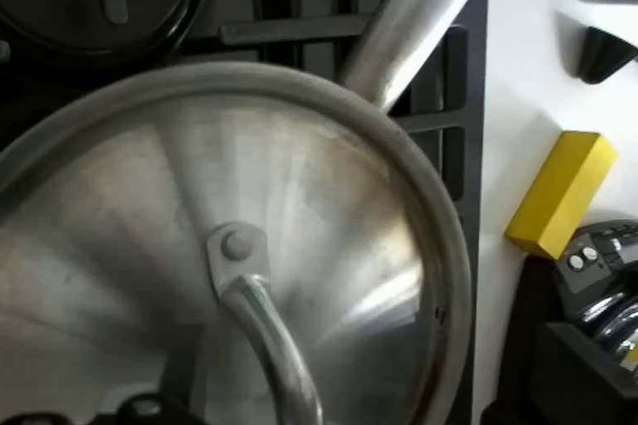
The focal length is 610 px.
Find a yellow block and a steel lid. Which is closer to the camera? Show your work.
Yellow block: at (559, 197), depth ≈ 39.4 cm
Steel lid: at (77, 256), depth ≈ 16.8 cm
Depths: 16.8 < 39.4
Closer: steel lid
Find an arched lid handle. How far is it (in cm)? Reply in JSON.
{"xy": [294, 382], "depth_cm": 15.9}
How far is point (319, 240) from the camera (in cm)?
19.3
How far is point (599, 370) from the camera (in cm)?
13.1
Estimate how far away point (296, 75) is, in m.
0.175
